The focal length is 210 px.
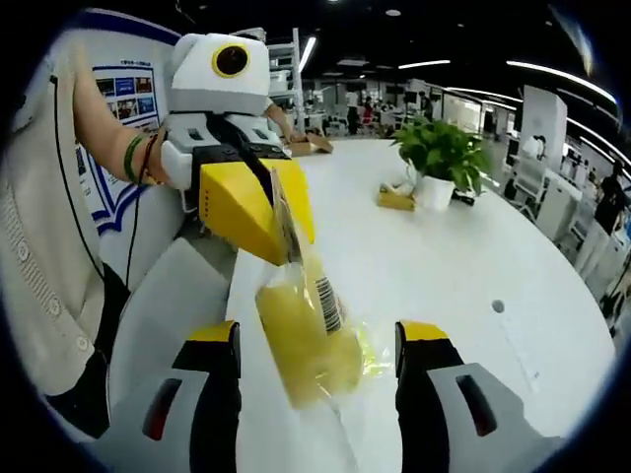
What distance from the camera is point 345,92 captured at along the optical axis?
4.846 metres

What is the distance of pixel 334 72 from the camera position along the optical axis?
14.872ft

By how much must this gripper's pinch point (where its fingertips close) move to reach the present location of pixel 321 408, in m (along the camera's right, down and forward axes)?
(-0.004, 0.212, 0.106)

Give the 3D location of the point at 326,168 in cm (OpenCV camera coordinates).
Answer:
(5.2, -34.9, 107.3)

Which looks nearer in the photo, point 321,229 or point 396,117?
point 321,229

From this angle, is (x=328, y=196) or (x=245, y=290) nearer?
(x=245, y=290)

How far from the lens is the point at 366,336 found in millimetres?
335

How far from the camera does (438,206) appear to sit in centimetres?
64.8

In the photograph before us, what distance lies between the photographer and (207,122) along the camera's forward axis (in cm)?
10.8

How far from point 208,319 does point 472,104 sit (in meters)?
6.724

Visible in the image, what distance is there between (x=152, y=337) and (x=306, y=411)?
0.276m

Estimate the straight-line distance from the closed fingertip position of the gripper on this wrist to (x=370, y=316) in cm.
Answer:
27.7

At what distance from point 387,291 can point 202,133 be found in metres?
0.424

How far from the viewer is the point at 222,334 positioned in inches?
3.40

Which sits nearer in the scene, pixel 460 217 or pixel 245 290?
pixel 245 290

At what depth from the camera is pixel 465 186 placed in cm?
52.5

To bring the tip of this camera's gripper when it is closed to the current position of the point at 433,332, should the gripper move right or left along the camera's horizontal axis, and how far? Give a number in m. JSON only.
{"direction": "right", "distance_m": 0.047}

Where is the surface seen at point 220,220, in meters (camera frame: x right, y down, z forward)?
(-0.038, -0.005, 0.075)

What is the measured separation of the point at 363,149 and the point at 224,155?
1.490m

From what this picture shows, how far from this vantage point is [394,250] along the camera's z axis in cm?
51.5

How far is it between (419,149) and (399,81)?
19.043 feet

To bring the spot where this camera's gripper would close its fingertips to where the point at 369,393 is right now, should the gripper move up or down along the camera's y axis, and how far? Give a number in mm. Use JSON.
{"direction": "down", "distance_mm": 196}

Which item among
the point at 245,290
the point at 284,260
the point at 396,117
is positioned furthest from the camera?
the point at 396,117

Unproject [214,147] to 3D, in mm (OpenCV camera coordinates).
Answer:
(-50, -42, 86)

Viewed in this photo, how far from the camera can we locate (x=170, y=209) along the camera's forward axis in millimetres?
1821

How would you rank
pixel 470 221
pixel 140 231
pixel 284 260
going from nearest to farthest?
pixel 284 260, pixel 470 221, pixel 140 231

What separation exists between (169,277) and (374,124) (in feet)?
19.676
